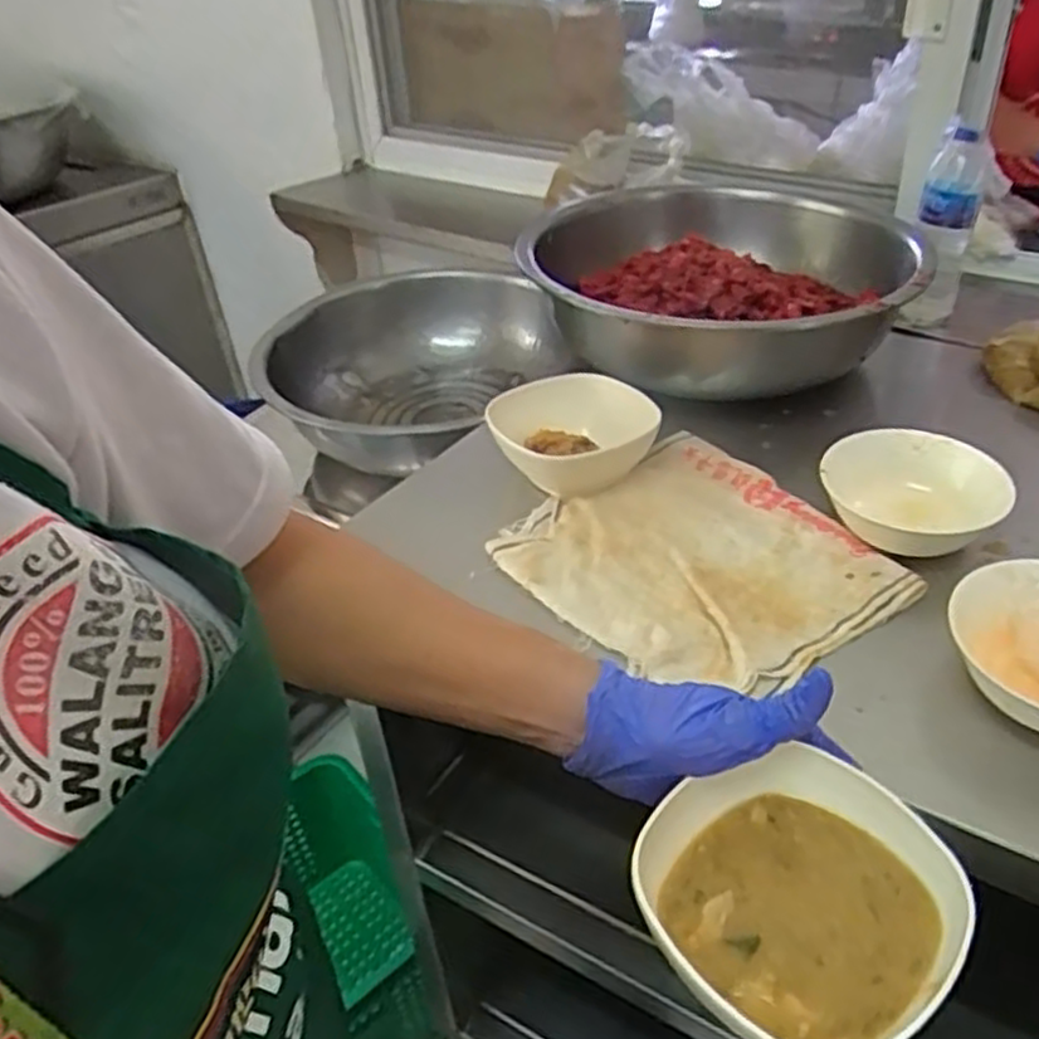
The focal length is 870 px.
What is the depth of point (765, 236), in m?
0.858
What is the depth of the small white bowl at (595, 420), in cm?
73.5
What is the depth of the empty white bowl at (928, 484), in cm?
67.4
